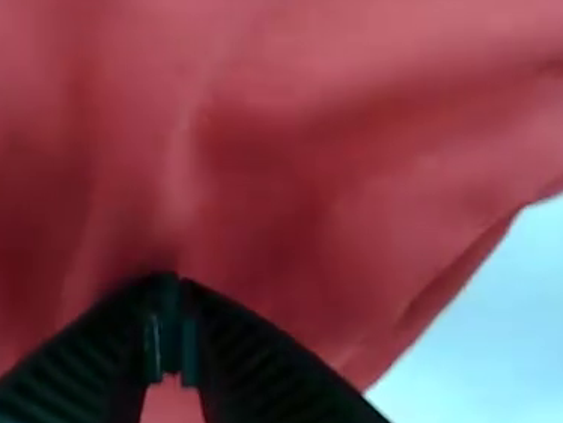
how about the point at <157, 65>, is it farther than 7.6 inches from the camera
no

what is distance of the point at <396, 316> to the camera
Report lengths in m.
Roughly 0.146 metres.

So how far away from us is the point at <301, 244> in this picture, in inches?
It's about 5.4 inches away.

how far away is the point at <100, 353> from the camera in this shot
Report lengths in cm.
It's roughly 10.6 centimetres from the lens.

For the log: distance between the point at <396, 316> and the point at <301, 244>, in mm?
Straight line: 27 millimetres.

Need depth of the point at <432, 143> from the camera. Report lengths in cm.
It's roughly 12.9 centimetres from the lens.

